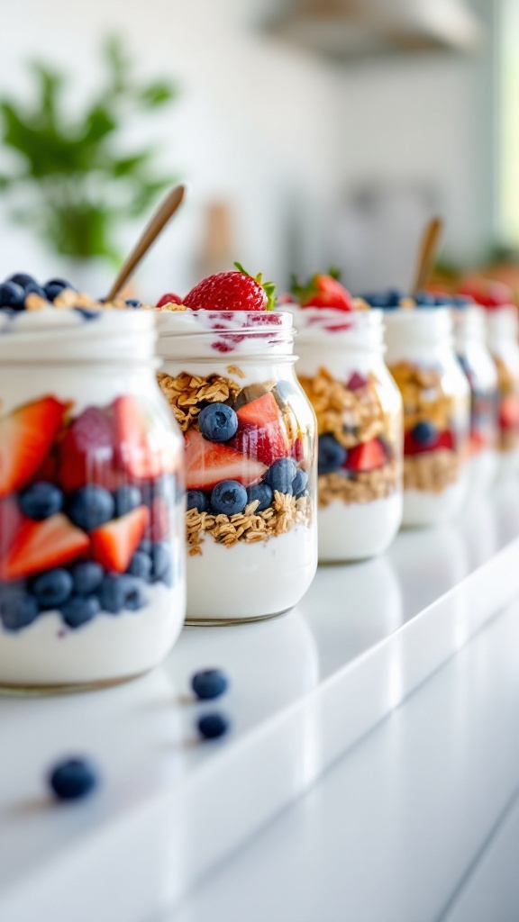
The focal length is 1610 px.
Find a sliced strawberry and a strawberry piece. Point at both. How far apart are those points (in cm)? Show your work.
Sliced strawberry: pixel (136, 440), depth: about 52.8 cm
Strawberry piece: pixel (232, 293), depth: about 61.4 cm
Difference across the image: about 6.5 cm
Depth difference = 61.4 - 52.8 = 8.6 cm
Total distance = sqrt(difference across the image^2 + depth difference^2) = sqrt(6.5^2 + 8.6^2) = 10.8 cm
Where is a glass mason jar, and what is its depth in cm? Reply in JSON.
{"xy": [241, 462], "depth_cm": 59.3}
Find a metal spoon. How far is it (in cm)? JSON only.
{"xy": [150, 235], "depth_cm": 62.2}
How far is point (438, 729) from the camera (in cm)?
64.4
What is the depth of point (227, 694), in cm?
53.1
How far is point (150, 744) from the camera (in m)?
0.496
